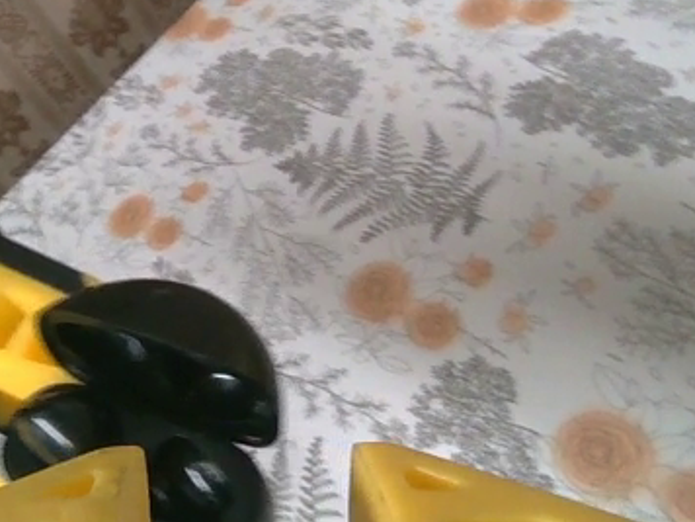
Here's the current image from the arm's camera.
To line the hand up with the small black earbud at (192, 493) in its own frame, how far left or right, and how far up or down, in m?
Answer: Left: 0.009m, then down: 0.022m.
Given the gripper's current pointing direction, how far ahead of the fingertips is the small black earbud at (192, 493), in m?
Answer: 0.019m.
